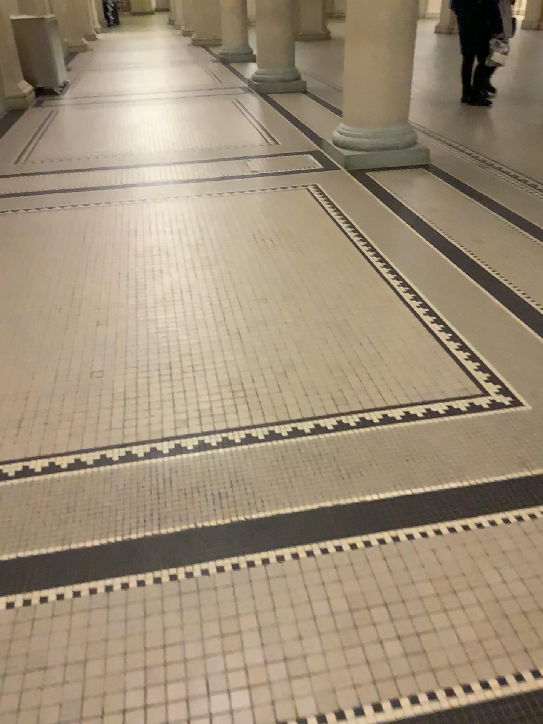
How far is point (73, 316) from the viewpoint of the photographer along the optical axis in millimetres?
2807

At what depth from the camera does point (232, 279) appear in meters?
3.09

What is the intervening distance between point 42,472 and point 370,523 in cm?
103

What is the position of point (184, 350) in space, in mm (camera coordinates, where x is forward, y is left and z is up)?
(2506, 362, 14)

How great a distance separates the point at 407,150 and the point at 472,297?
2510mm

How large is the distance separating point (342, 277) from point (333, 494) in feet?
5.08

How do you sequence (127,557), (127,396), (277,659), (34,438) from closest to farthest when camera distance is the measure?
(277,659) < (127,557) < (34,438) < (127,396)

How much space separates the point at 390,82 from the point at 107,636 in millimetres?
4468

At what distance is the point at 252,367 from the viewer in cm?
238

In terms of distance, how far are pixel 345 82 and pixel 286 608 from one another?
14.0ft

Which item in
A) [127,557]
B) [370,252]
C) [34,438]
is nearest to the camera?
[127,557]

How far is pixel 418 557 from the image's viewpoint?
1.56 meters

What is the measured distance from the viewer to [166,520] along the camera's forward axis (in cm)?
171

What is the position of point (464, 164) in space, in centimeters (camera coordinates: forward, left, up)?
(481, -156, 153)

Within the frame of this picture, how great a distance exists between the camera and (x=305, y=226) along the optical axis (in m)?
3.74

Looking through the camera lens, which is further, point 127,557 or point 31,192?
point 31,192

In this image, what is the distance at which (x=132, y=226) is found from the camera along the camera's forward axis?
3.86m

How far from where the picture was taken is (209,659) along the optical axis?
1.35 m

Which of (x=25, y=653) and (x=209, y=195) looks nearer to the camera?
(x=25, y=653)

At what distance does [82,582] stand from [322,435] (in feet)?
2.88

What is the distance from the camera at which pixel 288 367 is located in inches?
93.0

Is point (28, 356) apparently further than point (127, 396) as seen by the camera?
Yes

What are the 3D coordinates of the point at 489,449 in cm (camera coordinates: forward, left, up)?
(191, -70, -31)
